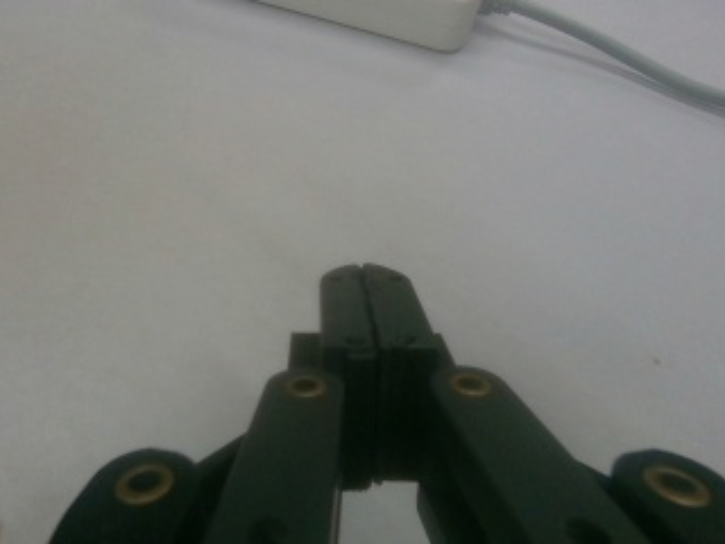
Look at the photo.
For the surface at (411,388) versus the surface at (182,307), closer to the camera is the surface at (411,388).
The camera's distance to the surface at (46,51) comes out to 22.3 centimeters.
The surface at (572,171) appears at a camera distance of 22.8 centimeters.
